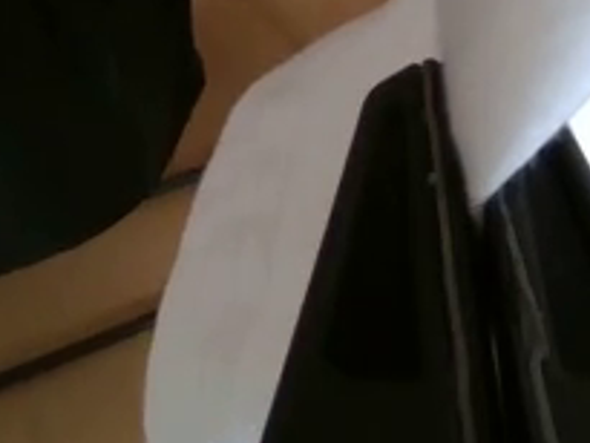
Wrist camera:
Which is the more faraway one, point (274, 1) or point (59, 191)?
Point (274, 1).
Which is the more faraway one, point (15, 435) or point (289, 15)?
Point (289, 15).
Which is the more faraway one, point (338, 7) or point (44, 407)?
Point (338, 7).
